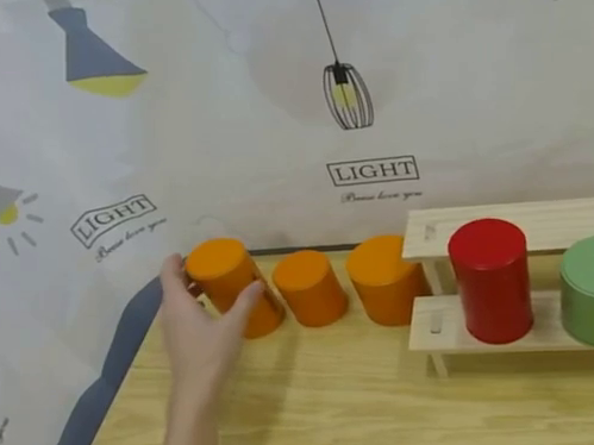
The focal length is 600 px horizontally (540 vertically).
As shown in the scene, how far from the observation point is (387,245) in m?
0.563

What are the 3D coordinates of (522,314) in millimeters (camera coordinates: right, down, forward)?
(180, 82, 456)

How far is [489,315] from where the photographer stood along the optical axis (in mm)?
452

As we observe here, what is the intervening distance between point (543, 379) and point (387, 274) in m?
0.179

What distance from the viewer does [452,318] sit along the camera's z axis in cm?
51.3

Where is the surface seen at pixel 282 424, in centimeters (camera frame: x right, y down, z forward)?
(-1.4, 20.6, 54.8)

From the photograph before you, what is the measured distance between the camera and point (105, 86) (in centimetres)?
59.2

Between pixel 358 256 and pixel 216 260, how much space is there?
0.133m

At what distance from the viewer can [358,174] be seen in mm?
628

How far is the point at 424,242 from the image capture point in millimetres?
522

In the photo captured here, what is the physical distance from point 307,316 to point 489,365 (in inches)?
7.74

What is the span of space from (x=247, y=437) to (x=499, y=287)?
11.08 inches

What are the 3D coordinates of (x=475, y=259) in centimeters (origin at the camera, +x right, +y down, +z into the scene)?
(13.2, 3.0, 43.2)

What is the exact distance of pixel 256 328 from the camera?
63.9 cm

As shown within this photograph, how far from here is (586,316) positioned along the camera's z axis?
43.2 cm

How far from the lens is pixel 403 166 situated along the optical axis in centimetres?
60.9

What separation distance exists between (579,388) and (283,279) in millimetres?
308

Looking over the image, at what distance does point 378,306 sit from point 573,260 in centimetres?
21.2
